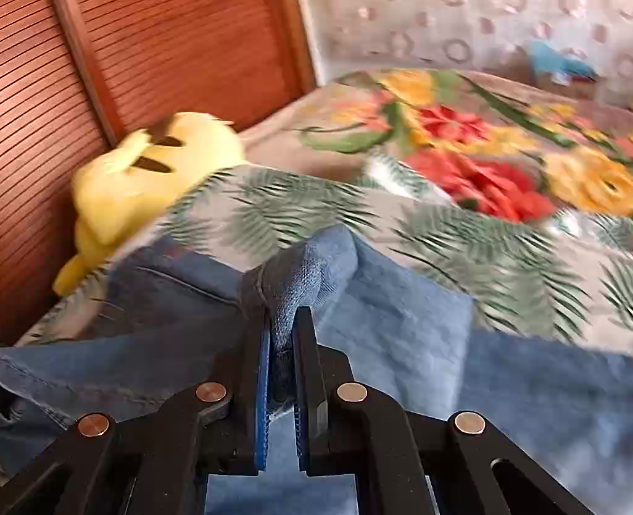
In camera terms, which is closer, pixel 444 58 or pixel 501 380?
pixel 501 380

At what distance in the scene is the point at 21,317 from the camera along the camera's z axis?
656 millimetres

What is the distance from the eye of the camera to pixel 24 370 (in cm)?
12.8

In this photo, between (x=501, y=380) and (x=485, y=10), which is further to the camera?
(x=485, y=10)

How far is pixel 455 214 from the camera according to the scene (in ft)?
1.137

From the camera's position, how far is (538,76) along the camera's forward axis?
1.372 meters

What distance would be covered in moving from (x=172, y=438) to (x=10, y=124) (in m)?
0.783

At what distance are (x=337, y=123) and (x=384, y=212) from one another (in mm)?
666

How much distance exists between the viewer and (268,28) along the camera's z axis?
1046 mm

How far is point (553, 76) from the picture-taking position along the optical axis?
4.332 feet

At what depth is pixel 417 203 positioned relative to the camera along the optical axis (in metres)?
0.369

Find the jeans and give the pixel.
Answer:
(560, 418)

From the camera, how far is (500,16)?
1.411 meters

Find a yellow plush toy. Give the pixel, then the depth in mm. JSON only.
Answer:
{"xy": [153, 178], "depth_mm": 620}

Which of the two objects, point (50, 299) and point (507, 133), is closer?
point (50, 299)

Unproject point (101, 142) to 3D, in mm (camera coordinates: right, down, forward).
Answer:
(-472, -248, 730)

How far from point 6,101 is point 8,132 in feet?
0.204

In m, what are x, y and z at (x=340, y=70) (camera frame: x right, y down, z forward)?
(0.162, -1.084, 2.075)
